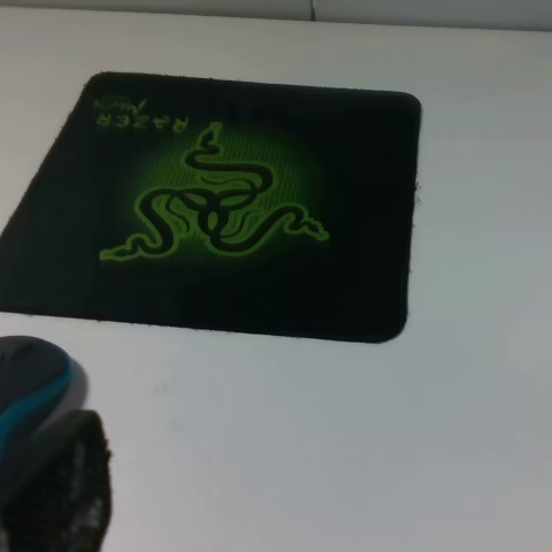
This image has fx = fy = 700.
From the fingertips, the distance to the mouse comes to 319 mm.
